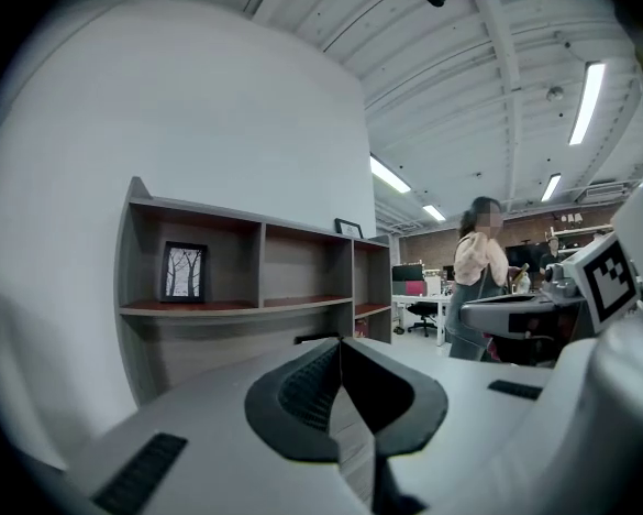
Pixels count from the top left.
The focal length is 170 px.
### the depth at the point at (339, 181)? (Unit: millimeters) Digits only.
748

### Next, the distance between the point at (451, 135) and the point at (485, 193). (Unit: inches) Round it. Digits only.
88

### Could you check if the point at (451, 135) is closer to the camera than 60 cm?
No

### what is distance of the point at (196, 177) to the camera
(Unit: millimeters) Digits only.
404

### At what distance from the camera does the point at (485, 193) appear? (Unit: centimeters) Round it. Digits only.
255

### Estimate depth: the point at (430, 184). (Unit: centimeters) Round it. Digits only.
274

